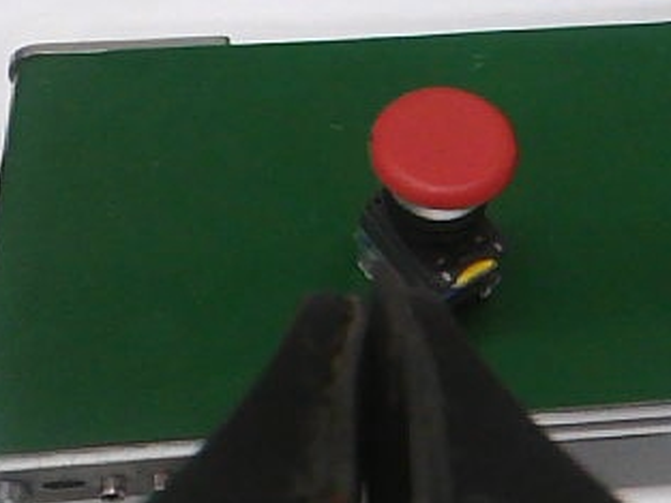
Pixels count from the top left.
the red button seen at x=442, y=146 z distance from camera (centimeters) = 28
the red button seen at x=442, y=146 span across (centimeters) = 4
